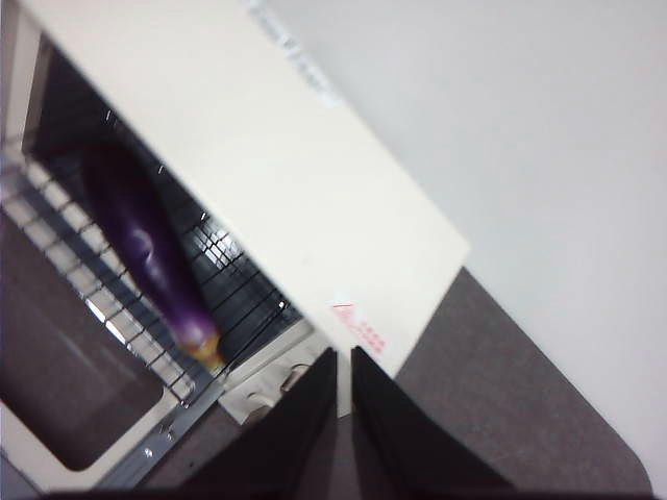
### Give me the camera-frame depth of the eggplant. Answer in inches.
About 14.1 inches

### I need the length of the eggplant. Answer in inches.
About 7.8 inches

